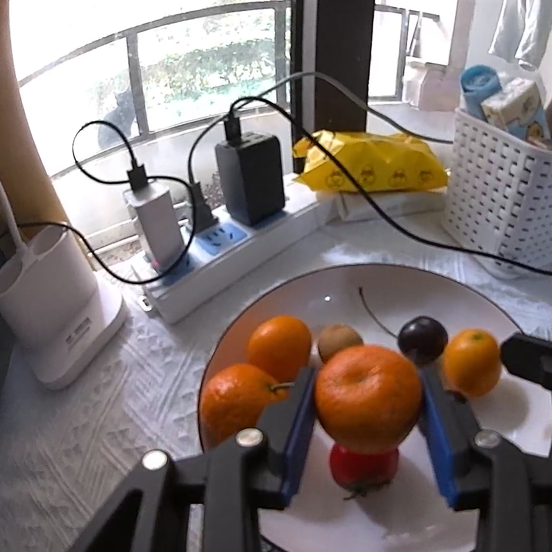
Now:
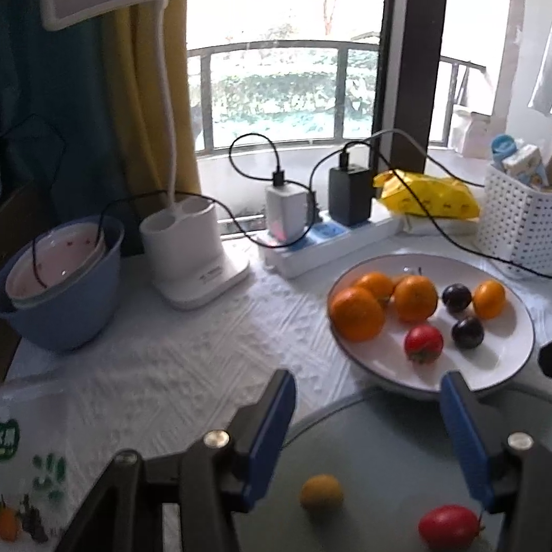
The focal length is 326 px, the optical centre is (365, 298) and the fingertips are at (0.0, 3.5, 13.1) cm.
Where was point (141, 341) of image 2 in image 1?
[19, 442]
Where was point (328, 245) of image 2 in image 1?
[220, 263]
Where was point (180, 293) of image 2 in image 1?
[47, 368]
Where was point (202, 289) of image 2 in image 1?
[68, 358]
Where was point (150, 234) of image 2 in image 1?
out of view
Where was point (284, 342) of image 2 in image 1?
[163, 442]
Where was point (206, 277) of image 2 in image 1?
[73, 337]
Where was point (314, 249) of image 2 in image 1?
[199, 274]
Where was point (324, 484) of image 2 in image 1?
out of view
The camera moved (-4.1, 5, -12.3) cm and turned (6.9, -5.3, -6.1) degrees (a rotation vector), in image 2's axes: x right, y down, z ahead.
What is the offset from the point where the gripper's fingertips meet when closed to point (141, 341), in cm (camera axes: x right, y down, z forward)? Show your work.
Same point in image 1: (19, 442)
Lens distortion: too large to triangulate
Depth by eye ≈ 24.2 cm
Right of the camera ≈ -20.3 cm
Down from the camera ≈ 3.9 cm
Offset = (right, down, depth) - fingertips = (-20.3, 3.9, 24.2) - (0.0, 3.5, 13.1) = (-20.3, 0.4, 11.1) cm
Between the fingers? no
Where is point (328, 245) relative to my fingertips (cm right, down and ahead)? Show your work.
Same point in image 1: (220, 263)
Lens distortion: too large to triangulate
Depth by eye ≈ 35.0 cm
Right of the camera ≈ -4.1 cm
Down from the camera ≈ -5.8 cm
Offset = (right, down, depth) - fingertips = (-4.1, -5.8, 35.0) - (0.0, 3.5, 13.1) = (-4.1, -9.3, 21.9) cm
Between the fingers? no
